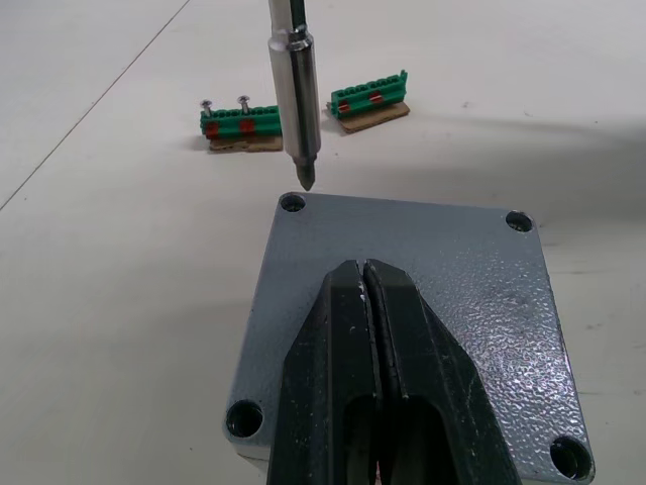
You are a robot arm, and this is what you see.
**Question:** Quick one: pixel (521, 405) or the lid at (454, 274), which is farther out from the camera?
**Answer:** lid at (454, 274)

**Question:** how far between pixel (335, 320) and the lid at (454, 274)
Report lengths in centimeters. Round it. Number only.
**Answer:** 5

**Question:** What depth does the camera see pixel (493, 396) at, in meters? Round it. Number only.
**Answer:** 0.08

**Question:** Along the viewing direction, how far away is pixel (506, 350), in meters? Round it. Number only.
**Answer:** 0.09

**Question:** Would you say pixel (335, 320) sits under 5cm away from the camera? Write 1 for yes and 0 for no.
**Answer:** 0

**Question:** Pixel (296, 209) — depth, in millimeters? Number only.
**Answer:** 121

